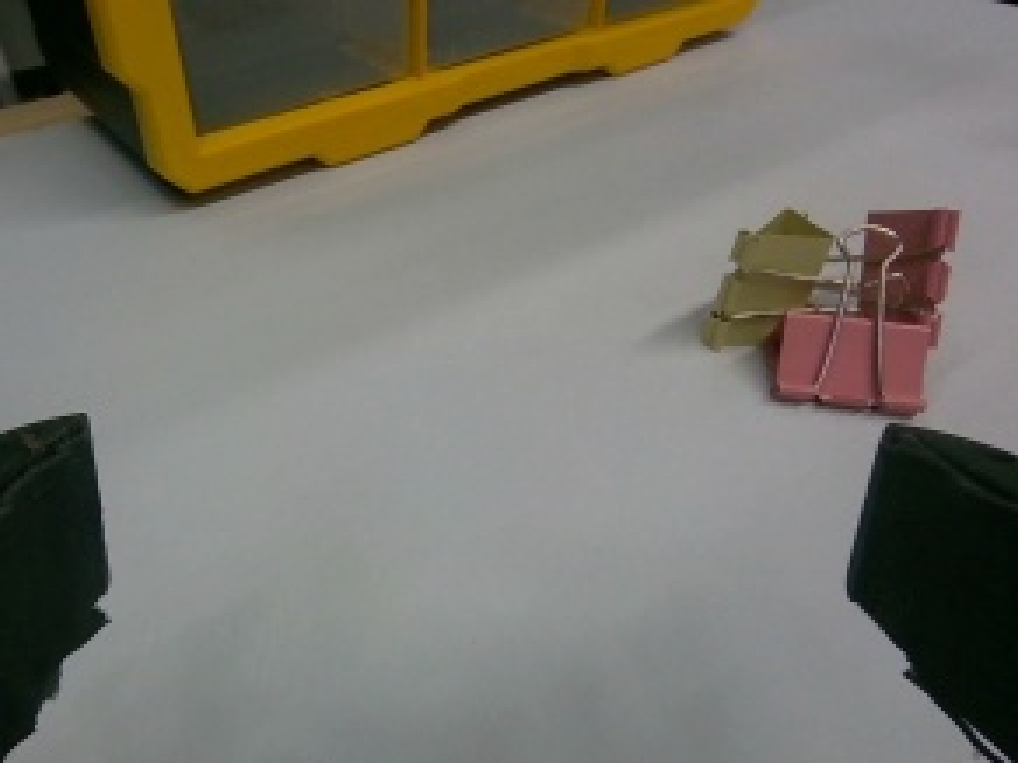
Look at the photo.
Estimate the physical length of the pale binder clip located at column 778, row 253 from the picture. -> ~1.8 inches
